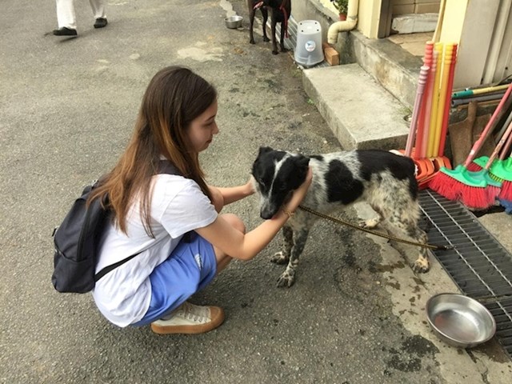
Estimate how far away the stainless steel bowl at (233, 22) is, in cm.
760.5
